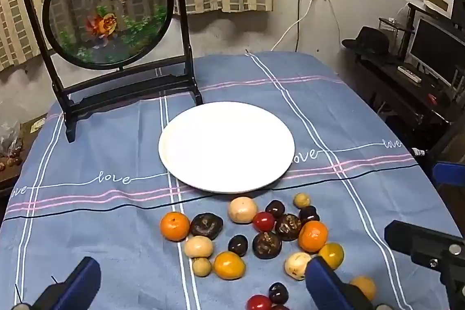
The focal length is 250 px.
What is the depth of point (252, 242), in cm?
37.2
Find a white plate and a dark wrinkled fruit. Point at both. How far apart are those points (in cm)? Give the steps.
White plate: pixel (218, 147), depth: about 49.9 cm
Dark wrinkled fruit: pixel (207, 224), depth: about 37.6 cm
Difference across the image: about 13.8 cm
Depth difference = 49.9 - 37.6 = 12.3 cm
Total distance = sqrt(difference across the image^2 + depth difference^2) = sqrt(13.8^2 + 12.3^2) = 18.5 cm
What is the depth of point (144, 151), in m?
0.516
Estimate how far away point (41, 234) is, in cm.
39.6
